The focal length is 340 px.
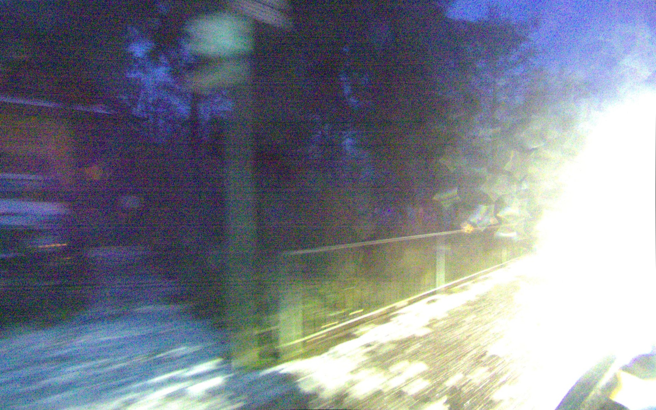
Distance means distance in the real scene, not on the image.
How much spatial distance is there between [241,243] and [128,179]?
806cm

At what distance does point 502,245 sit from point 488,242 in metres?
0.73

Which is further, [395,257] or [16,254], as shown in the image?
[395,257]

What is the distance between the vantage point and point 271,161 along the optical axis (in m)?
7.90

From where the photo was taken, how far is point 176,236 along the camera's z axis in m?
4.46

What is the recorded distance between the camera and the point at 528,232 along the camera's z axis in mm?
8729

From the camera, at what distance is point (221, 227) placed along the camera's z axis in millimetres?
4027

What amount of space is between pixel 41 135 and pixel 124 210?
3872 mm

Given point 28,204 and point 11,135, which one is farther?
point 11,135

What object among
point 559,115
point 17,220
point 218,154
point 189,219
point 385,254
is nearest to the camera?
point 17,220

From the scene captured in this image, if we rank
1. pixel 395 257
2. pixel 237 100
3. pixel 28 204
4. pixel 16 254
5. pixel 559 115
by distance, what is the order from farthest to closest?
pixel 559 115 > pixel 395 257 > pixel 28 204 > pixel 16 254 > pixel 237 100

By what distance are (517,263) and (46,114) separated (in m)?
12.6

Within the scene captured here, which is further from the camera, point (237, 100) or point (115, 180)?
point (115, 180)

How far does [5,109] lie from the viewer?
879cm

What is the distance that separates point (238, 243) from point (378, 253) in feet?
20.2

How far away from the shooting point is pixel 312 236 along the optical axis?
4.37 metres

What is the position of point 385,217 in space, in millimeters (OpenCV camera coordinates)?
(1674, 410, 9097)

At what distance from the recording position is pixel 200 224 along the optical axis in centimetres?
473

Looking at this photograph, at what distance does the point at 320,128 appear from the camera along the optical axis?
348 inches

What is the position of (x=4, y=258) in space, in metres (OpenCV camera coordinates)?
(-3.13, 0.54, 3.34)

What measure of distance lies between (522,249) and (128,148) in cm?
1251

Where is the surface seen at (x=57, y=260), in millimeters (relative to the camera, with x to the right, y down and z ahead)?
(-2942, 635, 3749)

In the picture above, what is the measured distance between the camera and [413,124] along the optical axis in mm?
5883
